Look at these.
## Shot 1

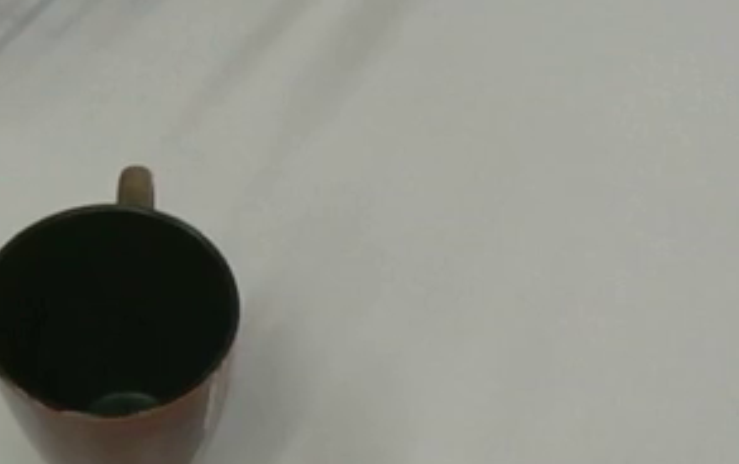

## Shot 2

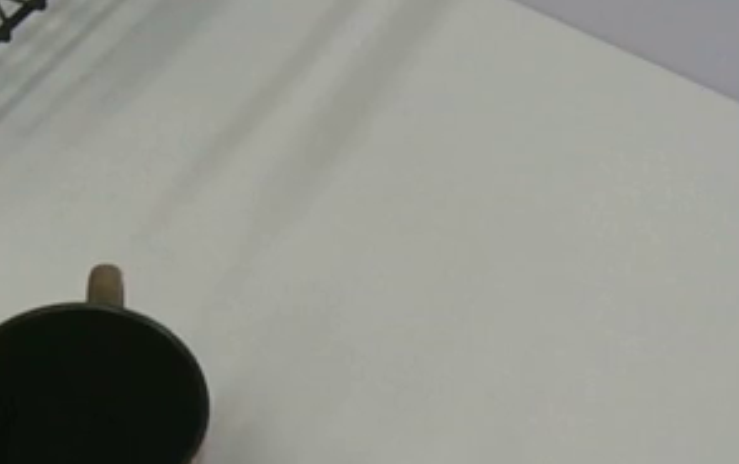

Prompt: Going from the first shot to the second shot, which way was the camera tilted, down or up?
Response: up

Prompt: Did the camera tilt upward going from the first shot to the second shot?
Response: yes

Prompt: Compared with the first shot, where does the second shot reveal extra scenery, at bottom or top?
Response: top

